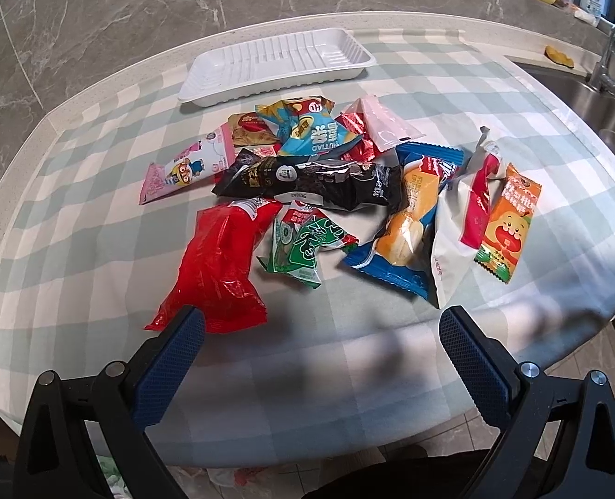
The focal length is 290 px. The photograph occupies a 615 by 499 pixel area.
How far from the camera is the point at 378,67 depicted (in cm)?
36.6

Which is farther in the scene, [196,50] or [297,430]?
[196,50]

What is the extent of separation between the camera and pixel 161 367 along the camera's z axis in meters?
0.074

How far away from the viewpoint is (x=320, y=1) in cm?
38.6

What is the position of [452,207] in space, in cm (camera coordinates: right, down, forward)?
(10.2, -2.8, 18.2)

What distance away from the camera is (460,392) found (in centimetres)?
14.3

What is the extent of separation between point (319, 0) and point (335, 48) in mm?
114

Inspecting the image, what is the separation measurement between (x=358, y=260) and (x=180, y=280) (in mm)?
111

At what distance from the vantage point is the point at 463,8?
1.296 feet

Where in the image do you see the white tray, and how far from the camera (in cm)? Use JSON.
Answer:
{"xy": [275, 65], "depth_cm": 39.8}

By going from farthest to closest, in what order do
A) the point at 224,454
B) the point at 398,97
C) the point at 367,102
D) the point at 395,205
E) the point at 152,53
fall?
the point at 152,53
the point at 398,97
the point at 367,102
the point at 395,205
the point at 224,454

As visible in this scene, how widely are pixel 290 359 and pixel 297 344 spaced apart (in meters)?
0.011

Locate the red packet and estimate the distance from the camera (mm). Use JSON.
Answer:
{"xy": [219, 264], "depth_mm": 154}

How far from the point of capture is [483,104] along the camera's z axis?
0.298 metres

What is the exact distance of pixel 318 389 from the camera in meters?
0.156

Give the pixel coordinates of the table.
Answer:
[75, 190]

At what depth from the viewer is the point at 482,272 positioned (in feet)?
0.605

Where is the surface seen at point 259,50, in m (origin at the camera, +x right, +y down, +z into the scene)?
(-0.094, -0.362, 0.427)

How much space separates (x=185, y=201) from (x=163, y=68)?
384mm

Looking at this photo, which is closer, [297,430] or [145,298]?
[297,430]

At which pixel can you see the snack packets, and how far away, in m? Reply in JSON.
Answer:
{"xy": [320, 190], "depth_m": 0.211}
